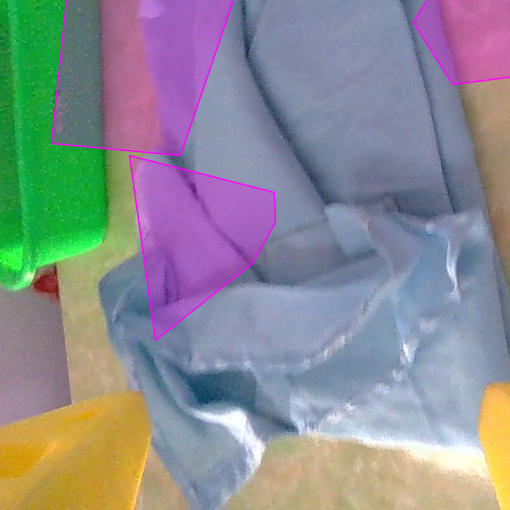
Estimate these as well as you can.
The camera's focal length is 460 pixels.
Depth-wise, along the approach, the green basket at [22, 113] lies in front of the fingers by 340 mm.
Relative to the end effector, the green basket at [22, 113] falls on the left.
